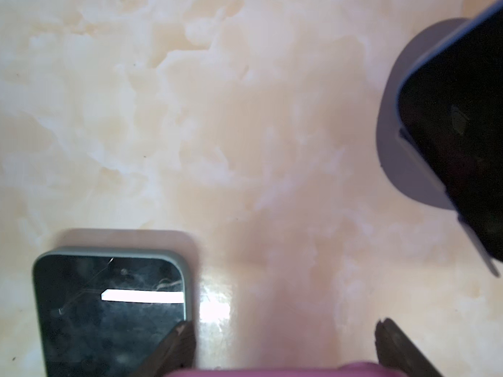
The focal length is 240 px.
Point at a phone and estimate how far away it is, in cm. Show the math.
Position in the image: (113, 296)
Endpoints: (40, 334), (191, 315)
Span in the image = √((191 − 40)² + (334 − 315)²) = 152 px
Actual span ≈ 7.4 cm
Distance from the camera = focal length × actual span / span in the image = 240 × 7.4 / 152 = 11.7 cm
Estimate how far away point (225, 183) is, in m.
0.120
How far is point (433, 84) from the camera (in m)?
0.063
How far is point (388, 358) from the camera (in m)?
0.080
